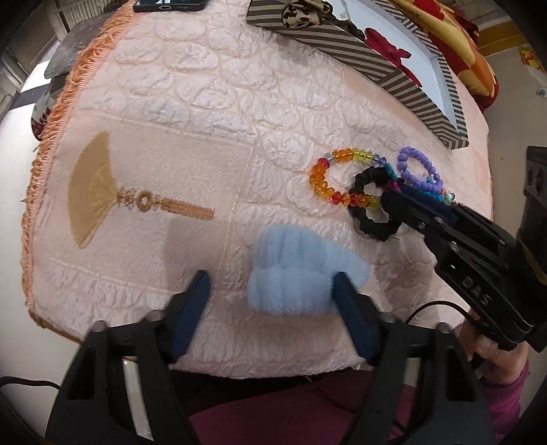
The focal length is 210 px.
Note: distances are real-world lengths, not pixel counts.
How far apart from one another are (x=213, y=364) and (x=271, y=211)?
112 millimetres

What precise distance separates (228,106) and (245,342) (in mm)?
158

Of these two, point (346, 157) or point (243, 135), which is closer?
point (243, 135)

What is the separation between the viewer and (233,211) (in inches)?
4.94

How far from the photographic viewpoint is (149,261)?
109mm

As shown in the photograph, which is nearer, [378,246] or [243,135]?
[243,135]

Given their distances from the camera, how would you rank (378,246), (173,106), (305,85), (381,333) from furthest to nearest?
(378,246), (305,85), (173,106), (381,333)

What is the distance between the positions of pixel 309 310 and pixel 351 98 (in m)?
0.174

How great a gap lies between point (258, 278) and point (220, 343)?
0.059 m

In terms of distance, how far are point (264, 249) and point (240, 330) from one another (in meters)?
0.062

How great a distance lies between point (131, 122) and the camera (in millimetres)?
102

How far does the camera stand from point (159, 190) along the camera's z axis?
111mm

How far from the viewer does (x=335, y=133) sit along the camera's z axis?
0.488 feet

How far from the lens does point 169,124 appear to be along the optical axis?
0.364 ft

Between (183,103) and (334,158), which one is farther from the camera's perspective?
(334,158)

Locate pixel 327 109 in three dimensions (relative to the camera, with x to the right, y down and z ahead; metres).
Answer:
(0.046, -0.091, 0.147)

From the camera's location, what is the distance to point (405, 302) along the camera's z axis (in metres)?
0.182

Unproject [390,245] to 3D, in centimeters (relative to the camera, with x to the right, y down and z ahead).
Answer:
(10.8, 1.9, 16.7)

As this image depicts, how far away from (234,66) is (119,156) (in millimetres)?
103

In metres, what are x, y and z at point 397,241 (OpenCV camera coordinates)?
(0.118, 0.017, 0.170)

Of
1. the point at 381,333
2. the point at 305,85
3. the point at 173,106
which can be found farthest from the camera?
the point at 305,85

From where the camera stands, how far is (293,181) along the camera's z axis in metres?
0.137

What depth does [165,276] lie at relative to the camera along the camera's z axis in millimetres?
112
